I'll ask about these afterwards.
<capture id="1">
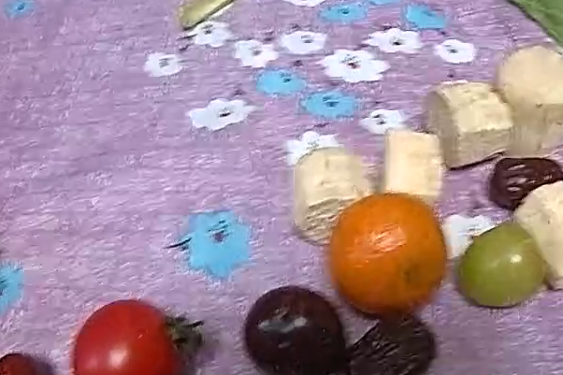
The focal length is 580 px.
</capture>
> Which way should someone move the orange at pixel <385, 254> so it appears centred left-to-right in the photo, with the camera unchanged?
left
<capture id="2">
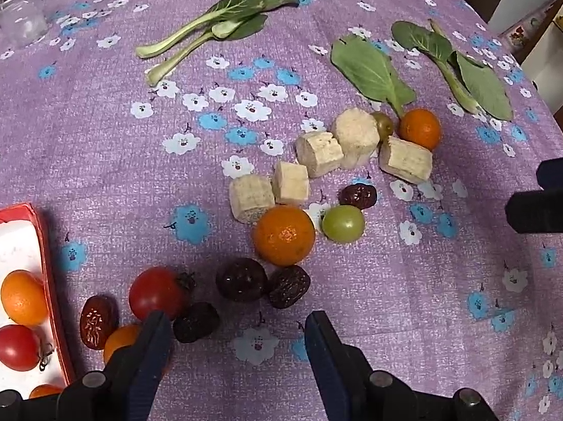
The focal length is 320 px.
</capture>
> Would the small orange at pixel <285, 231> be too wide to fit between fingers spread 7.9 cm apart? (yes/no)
no
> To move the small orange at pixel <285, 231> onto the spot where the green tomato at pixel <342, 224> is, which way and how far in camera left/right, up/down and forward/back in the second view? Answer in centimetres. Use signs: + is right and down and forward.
3.8, -0.5, 1.5
